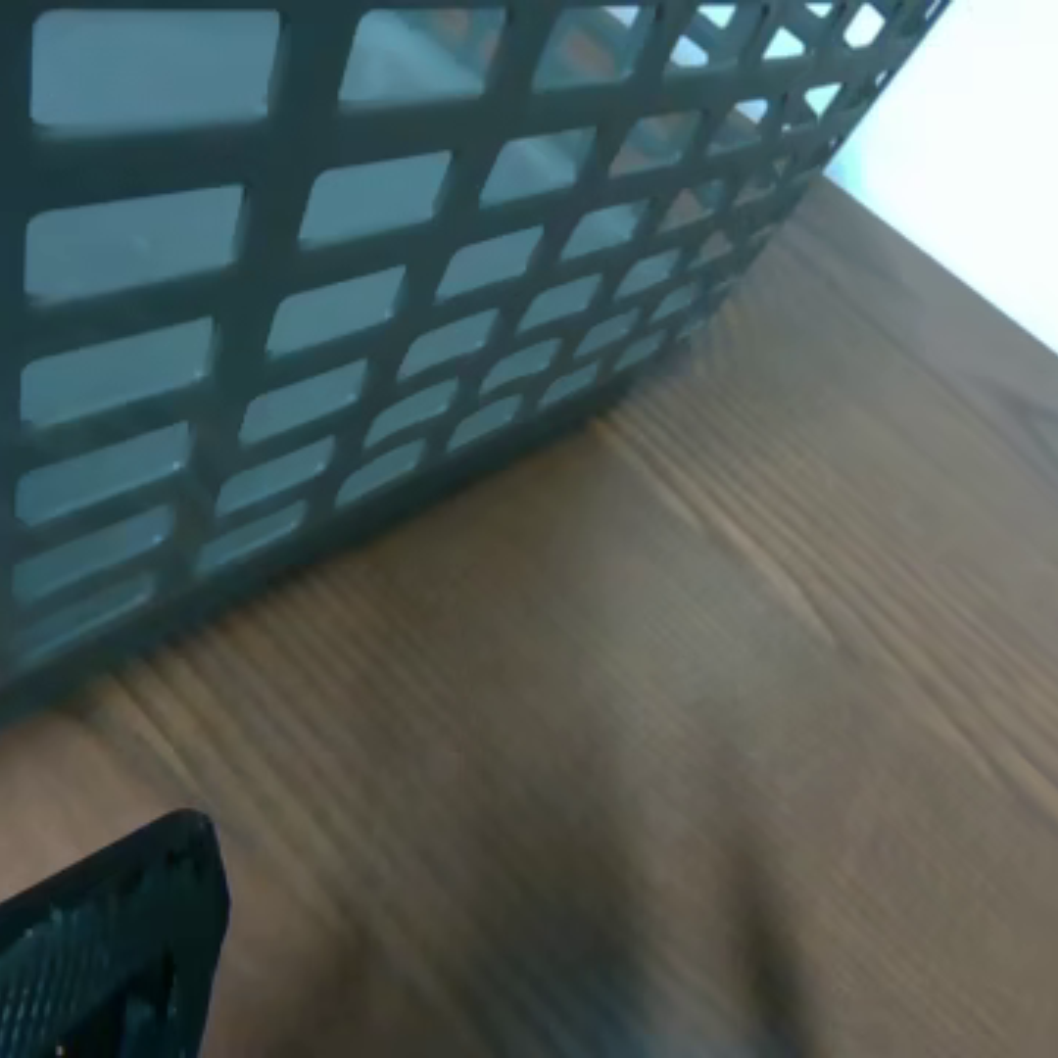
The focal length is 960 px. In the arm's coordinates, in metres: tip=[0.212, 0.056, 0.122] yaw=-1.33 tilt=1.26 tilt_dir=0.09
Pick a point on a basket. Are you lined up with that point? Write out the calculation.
Basket: pixel (292, 265)
Where the gripper would land if it went straight down: below the picture
Error right in the picture: about -0.055 m
Error up in the picture: about 0.078 m
Picture right, in the arm's axes = (cos(yaw), sin(yaw)) = (cos(-1.33), sin(-1.33)) = (0.238, -0.971)
Picture up, in the arm's axes = (-sin(yaw), cos(yaw)) = (0.971, 0.238)
Move = error right * picture right + error up * picture up = -0.055 * (0.238, -0.971) + 0.078 * (0.971, 0.238) = (0.063, 0.072) m
Goal = tip + move = (0.212, 0.056) + (0.063, 0.072) = (0.275, 0.128) m
Length of the move = sqrt(0.063^2 + 0.072^2) = 0.096 m
Lined up (within 0.02 m)? 0.096 >= 0.02, so no
